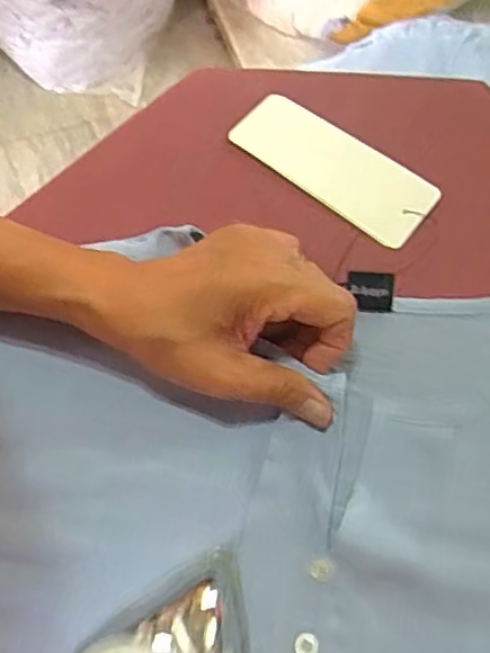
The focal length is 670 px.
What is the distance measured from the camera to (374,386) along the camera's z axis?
344 mm

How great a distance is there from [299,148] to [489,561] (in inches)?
9.61

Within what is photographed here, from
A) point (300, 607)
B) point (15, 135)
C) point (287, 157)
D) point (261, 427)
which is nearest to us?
point (300, 607)

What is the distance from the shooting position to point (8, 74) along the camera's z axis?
1439 mm

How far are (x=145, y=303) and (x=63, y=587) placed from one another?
0.451 feet

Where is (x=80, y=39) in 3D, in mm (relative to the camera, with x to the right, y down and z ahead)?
(-331, -578, 1342)

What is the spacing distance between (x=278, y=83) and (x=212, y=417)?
21.7 cm

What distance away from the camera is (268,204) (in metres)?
0.383

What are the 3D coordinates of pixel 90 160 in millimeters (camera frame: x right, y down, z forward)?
(-91, -98, 396)

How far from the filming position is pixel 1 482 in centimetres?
32.7

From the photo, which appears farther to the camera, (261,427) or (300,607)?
(261,427)

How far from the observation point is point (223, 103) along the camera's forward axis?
16.38 inches

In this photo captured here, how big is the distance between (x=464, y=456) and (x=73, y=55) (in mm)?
1278

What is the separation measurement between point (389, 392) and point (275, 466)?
2.75 inches

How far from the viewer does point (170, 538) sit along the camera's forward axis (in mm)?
320

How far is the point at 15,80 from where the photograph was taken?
1445mm

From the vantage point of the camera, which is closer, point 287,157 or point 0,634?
point 0,634

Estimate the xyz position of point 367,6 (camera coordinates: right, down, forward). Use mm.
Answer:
(233, -607, 1262)

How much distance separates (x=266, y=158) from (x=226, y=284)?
0.123 m

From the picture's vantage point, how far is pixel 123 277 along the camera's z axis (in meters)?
0.319

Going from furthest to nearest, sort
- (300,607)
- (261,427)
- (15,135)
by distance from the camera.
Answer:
(15,135) > (261,427) > (300,607)

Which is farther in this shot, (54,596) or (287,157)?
(287,157)

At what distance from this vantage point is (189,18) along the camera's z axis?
1.454 metres
